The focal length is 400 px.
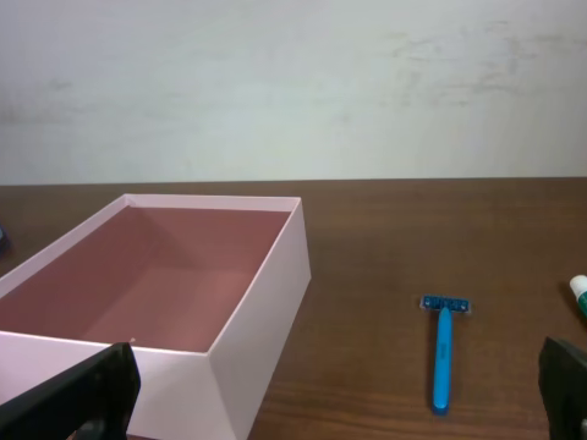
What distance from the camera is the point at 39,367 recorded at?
0.280 m

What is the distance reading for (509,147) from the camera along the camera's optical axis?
54.4cm

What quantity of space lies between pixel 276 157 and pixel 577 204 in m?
0.430

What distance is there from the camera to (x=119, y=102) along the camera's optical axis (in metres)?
0.658

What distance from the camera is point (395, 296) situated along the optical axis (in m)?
0.372

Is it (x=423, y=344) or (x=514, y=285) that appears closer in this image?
(x=423, y=344)

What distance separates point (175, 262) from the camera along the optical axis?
46.6cm

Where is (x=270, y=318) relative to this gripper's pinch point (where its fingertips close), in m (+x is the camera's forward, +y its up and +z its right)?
(0.226, -0.044, -0.026)

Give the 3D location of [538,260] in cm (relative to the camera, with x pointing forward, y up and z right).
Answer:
(38.8, -4.2, 25.4)

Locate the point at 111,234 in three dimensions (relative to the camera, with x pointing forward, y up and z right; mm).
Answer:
(412, -14, -180)

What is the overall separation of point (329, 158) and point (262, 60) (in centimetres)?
17.3

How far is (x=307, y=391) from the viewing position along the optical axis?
29.3 centimetres

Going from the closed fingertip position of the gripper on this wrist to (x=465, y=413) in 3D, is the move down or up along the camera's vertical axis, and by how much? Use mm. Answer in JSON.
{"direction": "down", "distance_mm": 96}

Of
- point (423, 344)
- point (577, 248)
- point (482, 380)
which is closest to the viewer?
point (482, 380)

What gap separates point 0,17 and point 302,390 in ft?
2.320

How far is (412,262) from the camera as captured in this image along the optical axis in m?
0.415

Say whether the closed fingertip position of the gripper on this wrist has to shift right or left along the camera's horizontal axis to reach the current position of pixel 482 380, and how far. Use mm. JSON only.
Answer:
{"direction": "right", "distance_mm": 130}

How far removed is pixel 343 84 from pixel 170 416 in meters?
0.458

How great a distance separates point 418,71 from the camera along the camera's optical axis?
52.4 centimetres

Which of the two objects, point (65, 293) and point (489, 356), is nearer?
point (489, 356)

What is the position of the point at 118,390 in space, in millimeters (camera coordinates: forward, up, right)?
(93, -38, -39)

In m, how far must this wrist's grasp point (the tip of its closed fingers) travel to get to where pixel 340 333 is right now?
0.256

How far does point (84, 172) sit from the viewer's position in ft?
2.452

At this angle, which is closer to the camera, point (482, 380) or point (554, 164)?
point (482, 380)

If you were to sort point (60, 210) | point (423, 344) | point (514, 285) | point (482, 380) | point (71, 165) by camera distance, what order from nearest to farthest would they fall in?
point (482, 380) → point (423, 344) → point (514, 285) → point (60, 210) → point (71, 165)

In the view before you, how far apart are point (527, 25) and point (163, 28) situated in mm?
491

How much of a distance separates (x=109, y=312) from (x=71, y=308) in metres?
0.038
